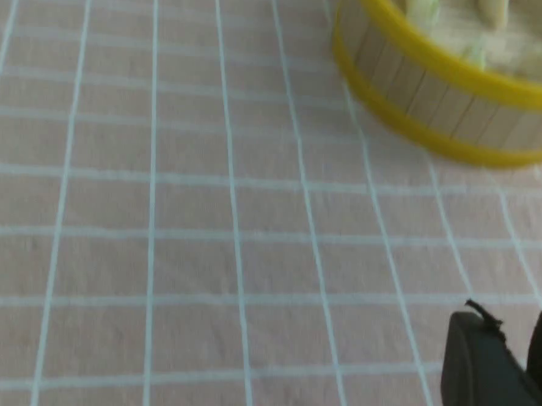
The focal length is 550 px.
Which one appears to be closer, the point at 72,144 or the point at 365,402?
the point at 365,402

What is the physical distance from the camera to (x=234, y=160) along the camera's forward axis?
38.2 cm

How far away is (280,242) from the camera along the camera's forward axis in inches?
13.60

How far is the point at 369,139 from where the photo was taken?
0.43 m

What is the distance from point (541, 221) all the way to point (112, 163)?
0.31m

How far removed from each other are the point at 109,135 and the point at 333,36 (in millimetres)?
220

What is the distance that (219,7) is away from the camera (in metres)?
0.49

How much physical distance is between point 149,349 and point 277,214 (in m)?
0.12

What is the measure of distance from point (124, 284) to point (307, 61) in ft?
0.86

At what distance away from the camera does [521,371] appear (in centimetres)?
9.1

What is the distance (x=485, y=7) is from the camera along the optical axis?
19.71 inches

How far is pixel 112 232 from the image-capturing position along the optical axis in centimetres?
32.4

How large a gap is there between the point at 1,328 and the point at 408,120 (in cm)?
30.3

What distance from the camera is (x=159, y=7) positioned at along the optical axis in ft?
1.55

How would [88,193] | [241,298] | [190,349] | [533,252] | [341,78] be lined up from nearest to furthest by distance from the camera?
1. [190,349]
2. [241,298]
3. [88,193]
4. [533,252]
5. [341,78]

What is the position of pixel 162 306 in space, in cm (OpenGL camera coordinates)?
(-5.8, -5.6, -30.1)

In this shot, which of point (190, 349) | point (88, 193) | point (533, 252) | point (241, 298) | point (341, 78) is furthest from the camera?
point (341, 78)

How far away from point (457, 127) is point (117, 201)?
9.63 inches

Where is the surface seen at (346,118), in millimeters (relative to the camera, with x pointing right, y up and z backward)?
(60, 68, -439)

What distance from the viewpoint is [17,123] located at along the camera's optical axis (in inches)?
14.23

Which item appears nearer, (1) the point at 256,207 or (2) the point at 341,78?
(1) the point at 256,207

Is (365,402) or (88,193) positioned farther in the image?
(88,193)

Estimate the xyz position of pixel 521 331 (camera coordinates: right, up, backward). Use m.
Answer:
(0.158, -0.081, -0.341)
